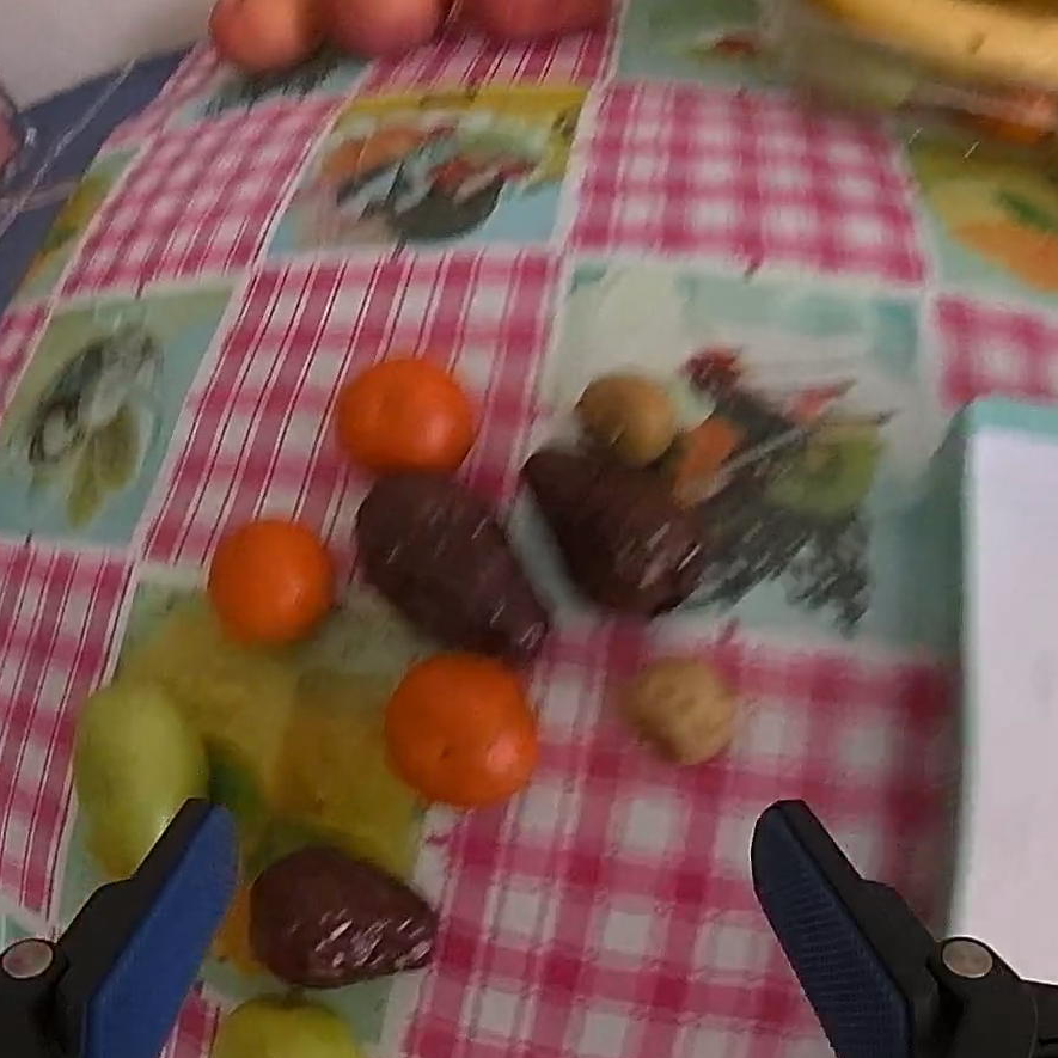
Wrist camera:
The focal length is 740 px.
To grasp the dark wrinkled fruit at (430,548), the gripper must open about 0.032 metres.
The object referred to as the dark wrinkled fruit at (430,548) is roughly 0.057 metres long.
From where the picture was taken, the dark wrinkled fruit at (430,548) is about 0.172 metres away.
